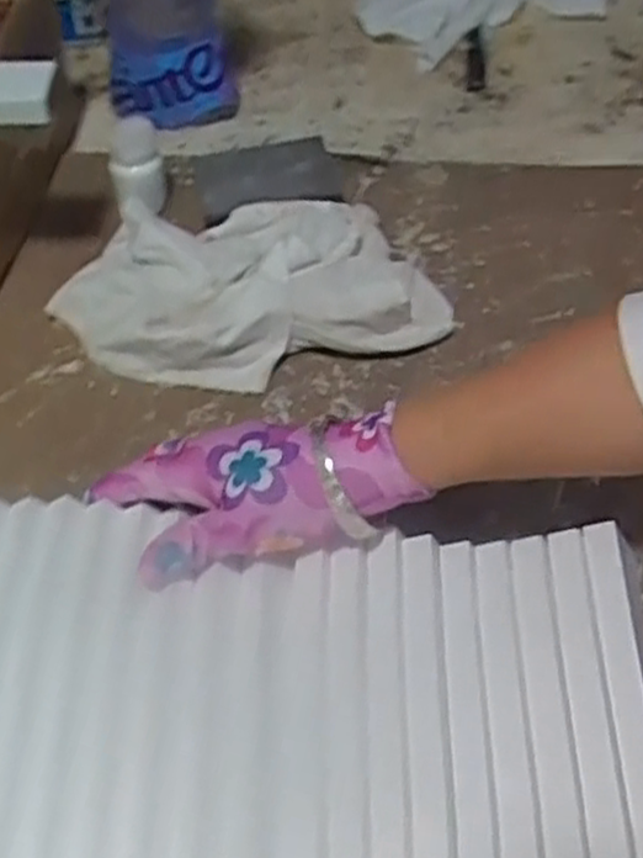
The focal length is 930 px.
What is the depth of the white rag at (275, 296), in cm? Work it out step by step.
Edge pixels: (46, 303), (453, 309)
True size ≈ 26.1 cm
Apparent size = √((453 − 46)² + (309 − 303)²) = 407 px
Depth = focal length × true size ÷ apparent size = 930 × 26.1 ÷ 407 = 59.6 cm
